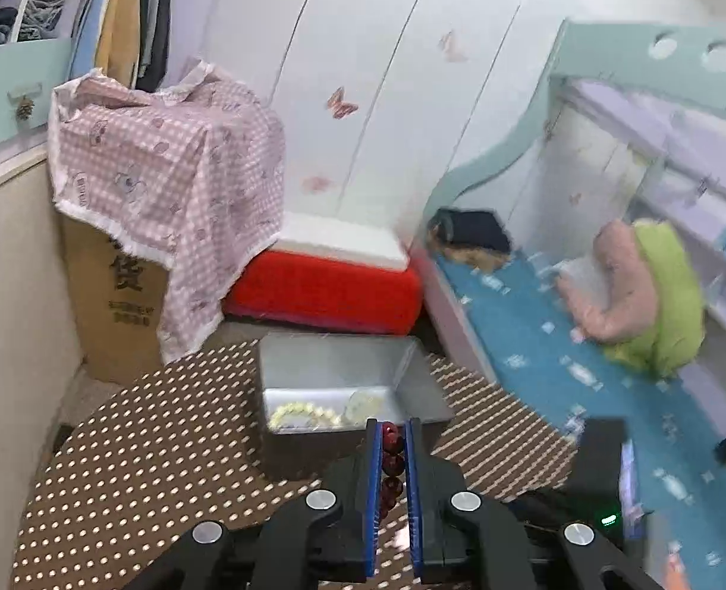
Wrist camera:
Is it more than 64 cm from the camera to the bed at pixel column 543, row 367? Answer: Yes
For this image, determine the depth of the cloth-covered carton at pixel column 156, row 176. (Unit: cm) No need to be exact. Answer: 69 cm.
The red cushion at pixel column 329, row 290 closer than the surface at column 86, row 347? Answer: No
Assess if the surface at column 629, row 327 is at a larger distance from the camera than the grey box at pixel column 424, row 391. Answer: Yes
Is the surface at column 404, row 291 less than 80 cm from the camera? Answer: No
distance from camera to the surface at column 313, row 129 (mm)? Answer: Approximately 1412 mm.
